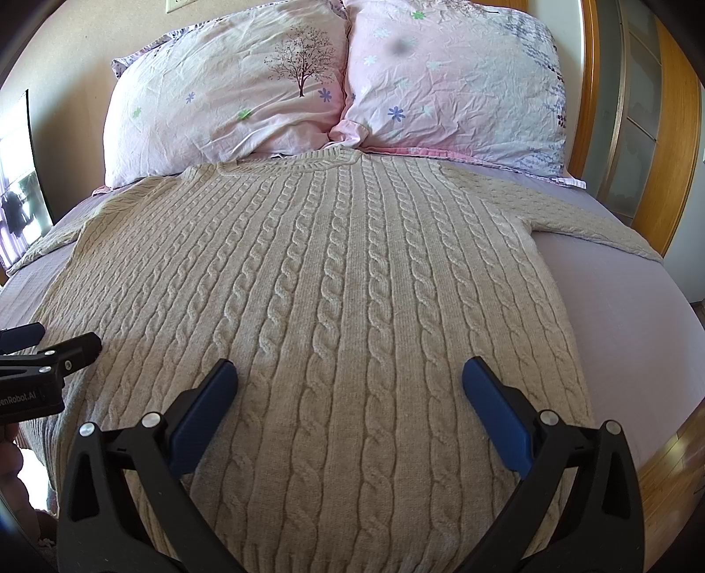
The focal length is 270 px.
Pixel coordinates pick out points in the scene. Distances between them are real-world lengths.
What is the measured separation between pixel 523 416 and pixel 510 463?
0.052 ft

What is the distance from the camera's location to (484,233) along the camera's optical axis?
0.653ft

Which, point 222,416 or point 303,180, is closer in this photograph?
point 222,416

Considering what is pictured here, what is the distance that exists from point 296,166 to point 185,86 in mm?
291

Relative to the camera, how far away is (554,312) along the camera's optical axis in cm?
13.6

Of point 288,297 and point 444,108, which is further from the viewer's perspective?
point 444,108

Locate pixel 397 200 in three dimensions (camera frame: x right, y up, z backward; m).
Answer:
(0.042, 0.082, -0.239)

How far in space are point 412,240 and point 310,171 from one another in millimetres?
186

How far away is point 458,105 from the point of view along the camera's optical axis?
0.327 m

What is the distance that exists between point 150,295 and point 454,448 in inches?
7.63

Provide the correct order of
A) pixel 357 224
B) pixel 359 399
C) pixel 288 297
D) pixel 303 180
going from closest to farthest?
1. pixel 359 399
2. pixel 288 297
3. pixel 357 224
4. pixel 303 180

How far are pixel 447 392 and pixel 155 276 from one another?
0.655 ft

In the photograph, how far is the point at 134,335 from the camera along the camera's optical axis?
0.122m

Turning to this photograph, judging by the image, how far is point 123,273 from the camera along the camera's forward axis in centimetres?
16.2

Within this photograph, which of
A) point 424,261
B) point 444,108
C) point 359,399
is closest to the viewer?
point 359,399

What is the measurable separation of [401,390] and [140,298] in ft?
0.565

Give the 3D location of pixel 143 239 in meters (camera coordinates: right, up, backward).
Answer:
(-0.198, 0.048, -0.200)

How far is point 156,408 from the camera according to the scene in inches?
3.71

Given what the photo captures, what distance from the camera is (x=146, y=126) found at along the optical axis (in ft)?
1.051

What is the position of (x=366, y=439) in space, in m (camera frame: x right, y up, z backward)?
(0.006, -0.058, -0.095)

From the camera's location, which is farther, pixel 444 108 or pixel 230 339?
pixel 444 108

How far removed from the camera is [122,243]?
0.195 m

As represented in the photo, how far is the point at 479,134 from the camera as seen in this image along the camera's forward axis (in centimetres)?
35.4
